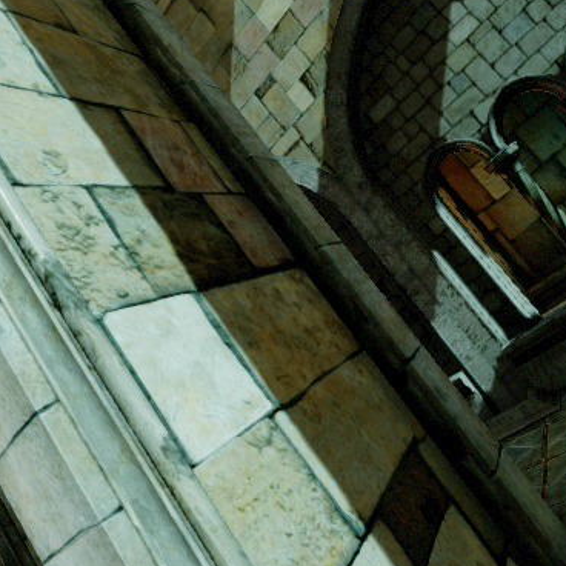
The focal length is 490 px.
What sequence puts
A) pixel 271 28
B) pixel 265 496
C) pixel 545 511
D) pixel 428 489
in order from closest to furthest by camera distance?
pixel 265 496 < pixel 428 489 < pixel 545 511 < pixel 271 28

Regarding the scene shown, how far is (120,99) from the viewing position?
3081 millimetres

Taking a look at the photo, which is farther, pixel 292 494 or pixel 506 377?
pixel 506 377

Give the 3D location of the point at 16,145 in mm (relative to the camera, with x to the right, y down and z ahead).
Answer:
(-1178, -605, 2143)

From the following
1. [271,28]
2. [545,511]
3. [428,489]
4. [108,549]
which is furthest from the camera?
[271,28]

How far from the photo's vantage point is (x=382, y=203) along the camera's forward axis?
21.4 feet

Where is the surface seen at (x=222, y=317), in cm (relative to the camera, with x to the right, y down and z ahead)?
(-30, 17, 240)

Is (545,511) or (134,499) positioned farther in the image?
(545,511)

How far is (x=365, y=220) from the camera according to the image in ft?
21.9

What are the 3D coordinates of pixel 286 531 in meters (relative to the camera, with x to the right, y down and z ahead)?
(0.01, 0.94, 1.85)

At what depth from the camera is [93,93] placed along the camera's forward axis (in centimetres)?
289

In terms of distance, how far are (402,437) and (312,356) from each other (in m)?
0.73

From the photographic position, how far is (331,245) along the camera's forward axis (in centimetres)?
360

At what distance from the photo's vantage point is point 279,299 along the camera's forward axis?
289 cm

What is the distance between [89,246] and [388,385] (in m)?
2.02

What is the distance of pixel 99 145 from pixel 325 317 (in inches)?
65.4

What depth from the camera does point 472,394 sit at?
6.21 metres

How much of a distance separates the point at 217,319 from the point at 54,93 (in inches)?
59.6

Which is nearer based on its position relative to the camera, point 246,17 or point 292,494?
point 292,494

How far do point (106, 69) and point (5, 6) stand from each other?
63cm

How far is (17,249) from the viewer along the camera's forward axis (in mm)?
1828

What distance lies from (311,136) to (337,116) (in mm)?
475

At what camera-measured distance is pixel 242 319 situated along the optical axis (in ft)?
8.23
